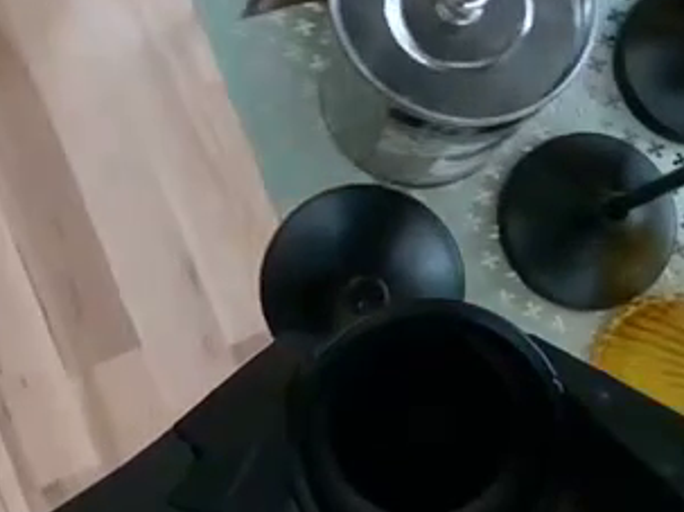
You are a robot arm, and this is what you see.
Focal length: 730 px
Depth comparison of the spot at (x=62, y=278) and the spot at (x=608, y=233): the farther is the spot at (x=62, y=278).
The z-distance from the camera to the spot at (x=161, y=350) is 40.7cm.
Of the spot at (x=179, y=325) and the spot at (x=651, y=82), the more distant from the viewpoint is the spot at (x=179, y=325).
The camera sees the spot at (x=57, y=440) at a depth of 40.1cm.
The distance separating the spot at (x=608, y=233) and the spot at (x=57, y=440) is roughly 30.6cm.
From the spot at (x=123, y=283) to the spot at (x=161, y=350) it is 4.4cm.
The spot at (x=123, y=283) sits 41.0cm from the camera.
